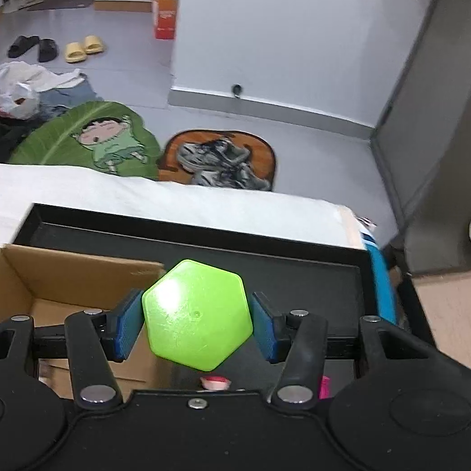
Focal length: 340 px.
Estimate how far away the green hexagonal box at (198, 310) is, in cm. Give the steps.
Physical size ≈ 4.2 cm
Edge pixels: (181, 364), (212, 267)
Size in pixels = √((212 - 181)² + (364 - 267)²) = 102 px
Depth = focal length × physical size / size in pixels = 340 × 4.2 / 102 = 14.0 cm
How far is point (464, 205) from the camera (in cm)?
44.3
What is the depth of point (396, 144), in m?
1.176
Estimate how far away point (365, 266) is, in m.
0.368
